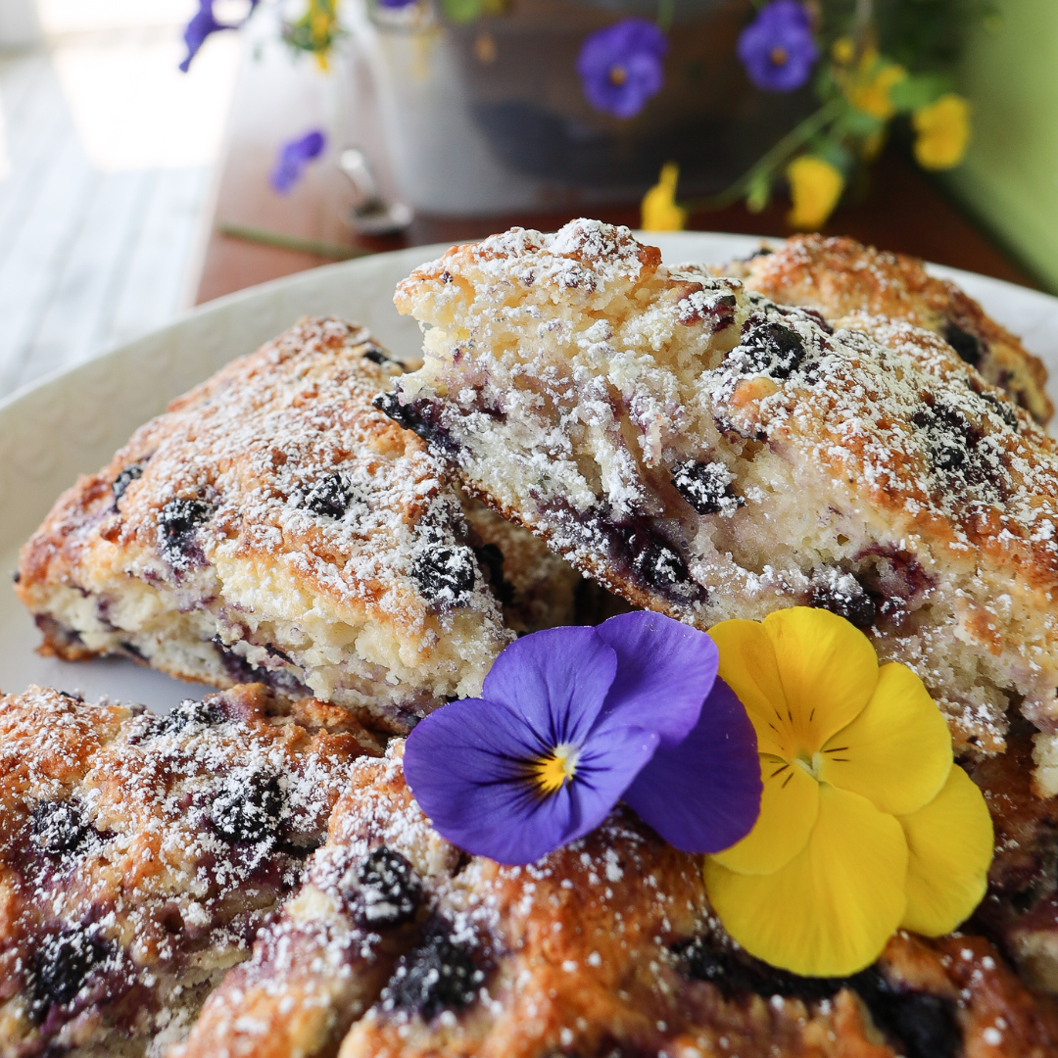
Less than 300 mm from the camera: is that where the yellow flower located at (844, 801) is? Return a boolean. True
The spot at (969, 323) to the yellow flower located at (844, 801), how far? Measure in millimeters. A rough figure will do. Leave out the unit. 108
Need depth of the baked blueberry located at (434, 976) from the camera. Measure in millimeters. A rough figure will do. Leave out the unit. 185
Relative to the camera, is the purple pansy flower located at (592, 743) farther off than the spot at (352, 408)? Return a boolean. False
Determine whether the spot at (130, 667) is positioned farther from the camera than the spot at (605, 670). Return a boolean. True
